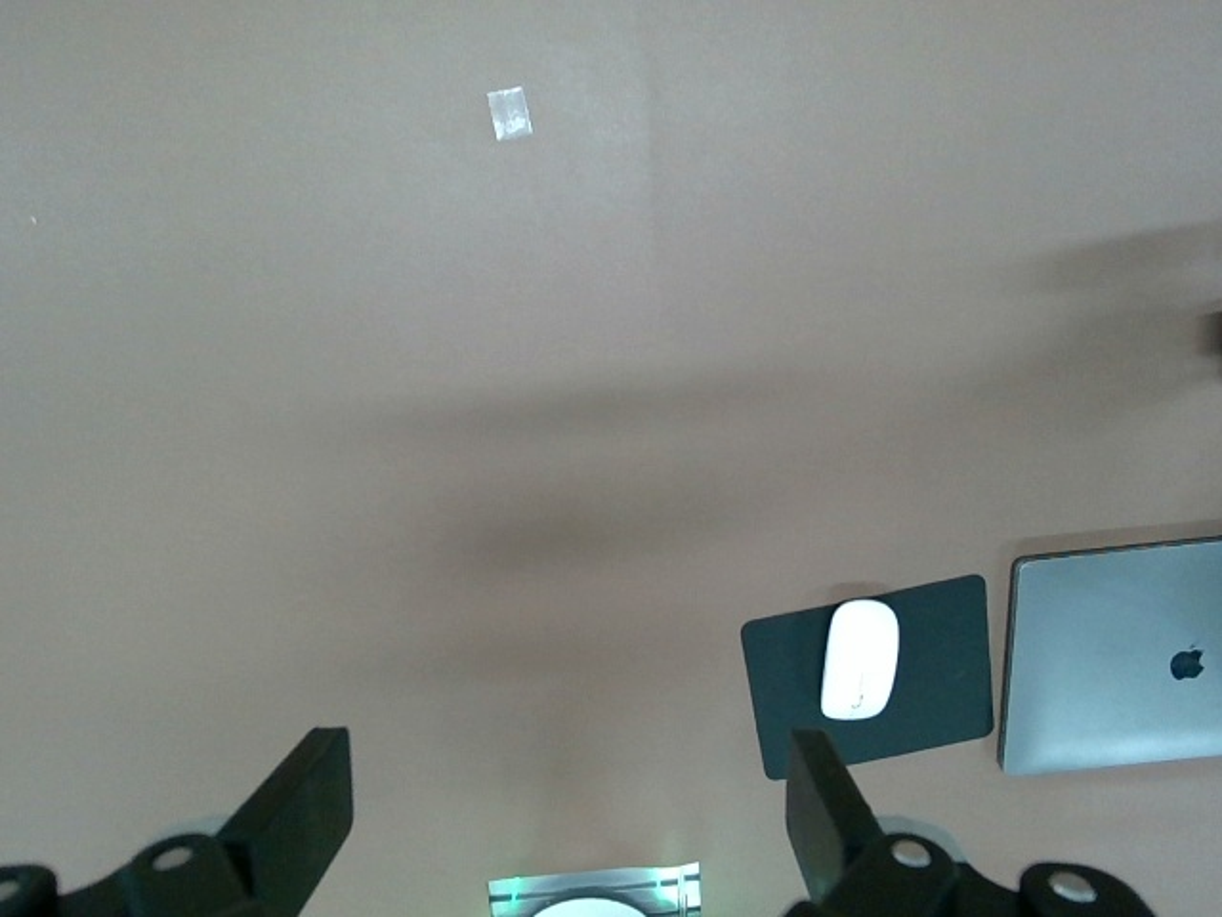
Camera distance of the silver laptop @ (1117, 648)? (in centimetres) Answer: Somewhere near 62.6 cm.
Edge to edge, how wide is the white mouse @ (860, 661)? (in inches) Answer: About 2.3 in across.
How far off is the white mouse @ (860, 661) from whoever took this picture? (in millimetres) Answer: Around 607 mm.
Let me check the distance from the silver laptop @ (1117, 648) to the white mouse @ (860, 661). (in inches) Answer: Estimated: 9.0 in.
